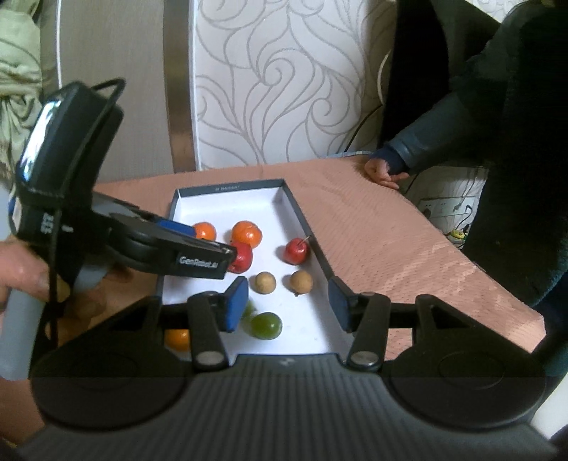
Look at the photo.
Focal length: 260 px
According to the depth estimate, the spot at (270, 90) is 585 millimetres from the camera.
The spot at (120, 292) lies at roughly 260 millimetres from the camera.
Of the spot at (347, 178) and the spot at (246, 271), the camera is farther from the spot at (347, 178).
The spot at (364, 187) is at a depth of 511 millimetres.
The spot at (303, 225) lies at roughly 339 millimetres from the camera.
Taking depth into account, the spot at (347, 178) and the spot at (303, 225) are 243 millimetres apart.
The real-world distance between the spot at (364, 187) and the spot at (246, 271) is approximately 312 millimetres.
